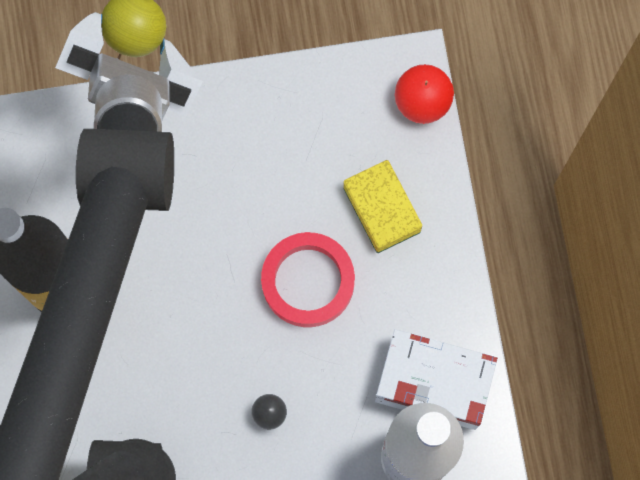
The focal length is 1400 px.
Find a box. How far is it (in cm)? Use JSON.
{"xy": [436, 377], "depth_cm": 153.1}
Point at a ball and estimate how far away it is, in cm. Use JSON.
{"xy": [269, 411], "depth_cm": 154.5}
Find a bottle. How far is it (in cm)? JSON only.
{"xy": [422, 443], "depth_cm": 130.0}
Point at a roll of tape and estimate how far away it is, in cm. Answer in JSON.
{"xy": [301, 245], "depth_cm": 160.6}
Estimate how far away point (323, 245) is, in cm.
160.6
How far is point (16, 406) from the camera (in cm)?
96.1
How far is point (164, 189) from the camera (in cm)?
111.8
